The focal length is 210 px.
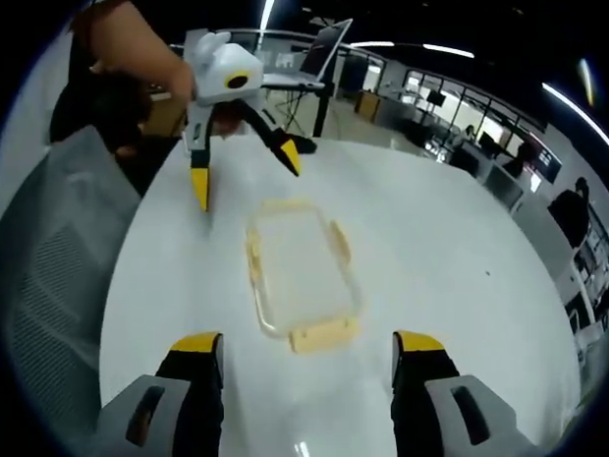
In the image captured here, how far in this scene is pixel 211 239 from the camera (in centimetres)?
23.5

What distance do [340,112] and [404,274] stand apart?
501.5cm

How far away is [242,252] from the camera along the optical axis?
0.756 feet

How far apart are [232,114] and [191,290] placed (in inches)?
8.61

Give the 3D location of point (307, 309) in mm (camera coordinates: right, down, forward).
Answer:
(3, 79, 194)

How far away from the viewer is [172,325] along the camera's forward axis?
152 millimetres

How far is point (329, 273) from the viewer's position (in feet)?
0.75

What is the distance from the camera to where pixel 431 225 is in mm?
341

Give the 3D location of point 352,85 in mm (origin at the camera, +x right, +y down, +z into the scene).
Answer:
(1288, -3928, 4592)

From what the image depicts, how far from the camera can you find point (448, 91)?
3.39m

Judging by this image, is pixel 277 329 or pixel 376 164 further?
pixel 376 164

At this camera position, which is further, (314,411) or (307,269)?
(307,269)

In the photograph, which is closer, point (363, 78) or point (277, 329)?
point (277, 329)

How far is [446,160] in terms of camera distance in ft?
11.01

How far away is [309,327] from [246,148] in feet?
1.29

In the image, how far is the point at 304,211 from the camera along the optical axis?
0.30 m

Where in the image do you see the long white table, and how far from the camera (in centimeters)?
[450,259], 28.3 centimeters

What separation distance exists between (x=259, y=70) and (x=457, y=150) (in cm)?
448.0
